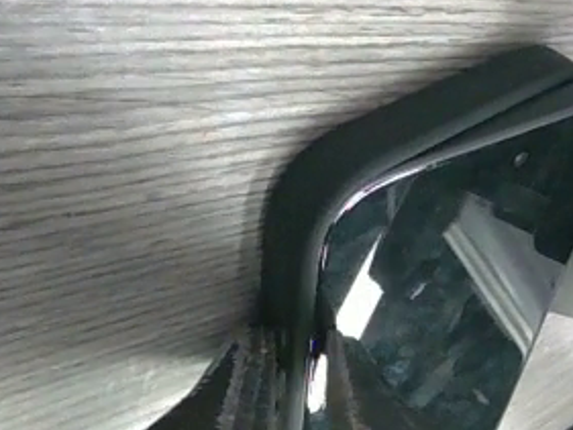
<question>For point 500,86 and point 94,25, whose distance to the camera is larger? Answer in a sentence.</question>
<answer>Point 500,86 is further.</answer>
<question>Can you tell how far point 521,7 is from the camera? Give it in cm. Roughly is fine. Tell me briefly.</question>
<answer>15 cm, roughly.</answer>
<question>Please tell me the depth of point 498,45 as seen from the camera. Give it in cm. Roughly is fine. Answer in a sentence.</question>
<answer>Point 498,45 sits about 15 cm away.</answer>
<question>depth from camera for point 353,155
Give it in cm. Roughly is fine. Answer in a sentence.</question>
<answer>I'd say 13 cm.</answer>
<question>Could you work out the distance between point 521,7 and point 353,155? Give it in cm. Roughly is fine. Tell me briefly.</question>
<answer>Estimated: 5 cm.</answer>
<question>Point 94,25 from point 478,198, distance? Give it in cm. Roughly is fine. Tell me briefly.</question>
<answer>About 8 cm apart.</answer>
